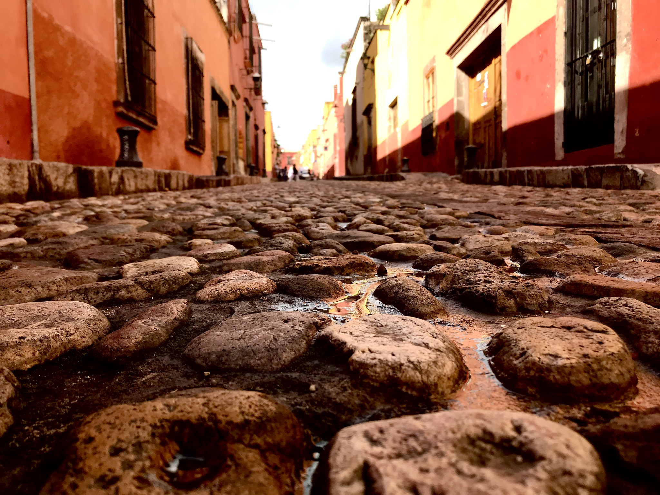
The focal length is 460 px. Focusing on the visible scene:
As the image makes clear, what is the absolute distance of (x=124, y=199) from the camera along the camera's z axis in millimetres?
4227

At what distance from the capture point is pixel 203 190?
681 centimetres

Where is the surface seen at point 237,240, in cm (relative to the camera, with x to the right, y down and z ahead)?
(-42, -3, 212)

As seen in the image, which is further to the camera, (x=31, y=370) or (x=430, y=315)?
(x=430, y=315)

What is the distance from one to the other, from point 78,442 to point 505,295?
91 cm

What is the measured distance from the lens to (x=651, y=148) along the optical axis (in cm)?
393

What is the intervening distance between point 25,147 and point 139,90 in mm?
2559

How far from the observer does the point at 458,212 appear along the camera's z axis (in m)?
3.04

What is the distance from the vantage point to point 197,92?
355 inches

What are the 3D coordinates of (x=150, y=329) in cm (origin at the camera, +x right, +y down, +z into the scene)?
(-37, 17, 94)

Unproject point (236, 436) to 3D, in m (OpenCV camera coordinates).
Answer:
(-0.12, 0.24, 0.58)

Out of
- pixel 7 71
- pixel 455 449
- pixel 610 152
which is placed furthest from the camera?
pixel 610 152

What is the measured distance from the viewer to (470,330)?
0.99 m

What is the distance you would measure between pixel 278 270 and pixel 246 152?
1472 cm

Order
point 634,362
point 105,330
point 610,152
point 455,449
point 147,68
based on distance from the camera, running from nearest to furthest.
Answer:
point 455,449, point 634,362, point 105,330, point 610,152, point 147,68

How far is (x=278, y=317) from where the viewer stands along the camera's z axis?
0.98m

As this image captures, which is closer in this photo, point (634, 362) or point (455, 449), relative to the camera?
point (455, 449)

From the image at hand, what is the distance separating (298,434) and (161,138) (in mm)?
6976

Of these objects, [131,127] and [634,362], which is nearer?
[634,362]

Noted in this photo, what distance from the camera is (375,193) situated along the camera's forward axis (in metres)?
5.61

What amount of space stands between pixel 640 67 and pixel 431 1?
7.79m

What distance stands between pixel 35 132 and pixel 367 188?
446 cm

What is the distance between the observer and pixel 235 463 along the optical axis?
54cm
